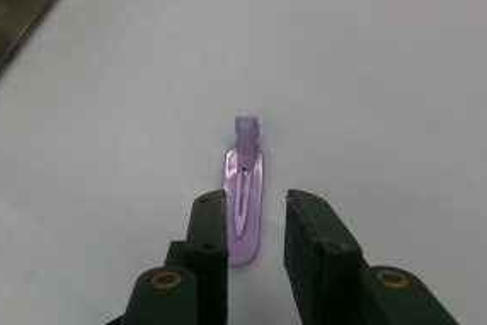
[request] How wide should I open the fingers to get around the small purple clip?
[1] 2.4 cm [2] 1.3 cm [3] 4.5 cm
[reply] 2
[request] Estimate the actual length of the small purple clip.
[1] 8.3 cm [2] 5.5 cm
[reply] 2
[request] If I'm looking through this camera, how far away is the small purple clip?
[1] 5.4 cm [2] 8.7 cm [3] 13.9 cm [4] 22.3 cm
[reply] 3
